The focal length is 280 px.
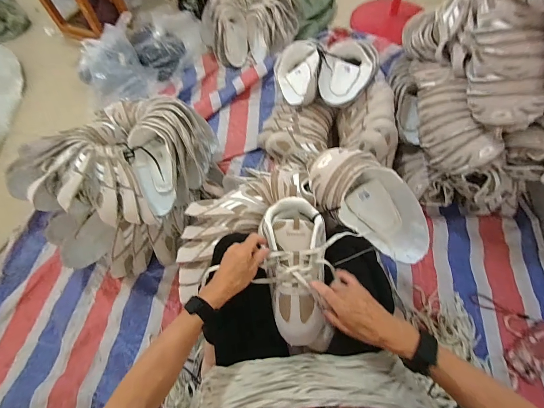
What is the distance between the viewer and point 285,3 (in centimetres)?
126.8

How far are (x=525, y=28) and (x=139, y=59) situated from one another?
1.301 meters

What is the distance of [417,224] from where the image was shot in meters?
0.616

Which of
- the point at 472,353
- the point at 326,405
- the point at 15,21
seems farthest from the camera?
the point at 15,21

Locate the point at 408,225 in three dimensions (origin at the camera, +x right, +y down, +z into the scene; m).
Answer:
(0.303, 0.048, 0.626)

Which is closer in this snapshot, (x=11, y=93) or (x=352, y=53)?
(x=352, y=53)

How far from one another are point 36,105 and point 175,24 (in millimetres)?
712

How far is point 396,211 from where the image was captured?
0.628 m

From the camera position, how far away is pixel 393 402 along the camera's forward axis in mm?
401

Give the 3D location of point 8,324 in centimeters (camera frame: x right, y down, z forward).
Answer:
(-74.7, 34.2, 80.0)

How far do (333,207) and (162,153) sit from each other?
52.4cm

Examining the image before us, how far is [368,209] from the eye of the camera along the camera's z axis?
24.89 inches

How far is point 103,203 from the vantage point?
0.693m

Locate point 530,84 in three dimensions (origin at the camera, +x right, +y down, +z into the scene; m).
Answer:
(0.526, -0.244, 0.574)

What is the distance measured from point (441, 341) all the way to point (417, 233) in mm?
332

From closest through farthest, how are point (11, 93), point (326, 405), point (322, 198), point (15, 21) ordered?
point (326, 405) → point (322, 198) → point (11, 93) → point (15, 21)

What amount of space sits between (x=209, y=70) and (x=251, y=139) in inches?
18.06

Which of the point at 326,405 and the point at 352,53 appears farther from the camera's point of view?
the point at 352,53

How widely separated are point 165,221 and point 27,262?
472mm

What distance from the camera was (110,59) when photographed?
3.621ft

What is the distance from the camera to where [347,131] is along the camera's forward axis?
93.2cm

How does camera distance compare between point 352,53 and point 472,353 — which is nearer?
point 472,353

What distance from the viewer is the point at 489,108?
644 mm
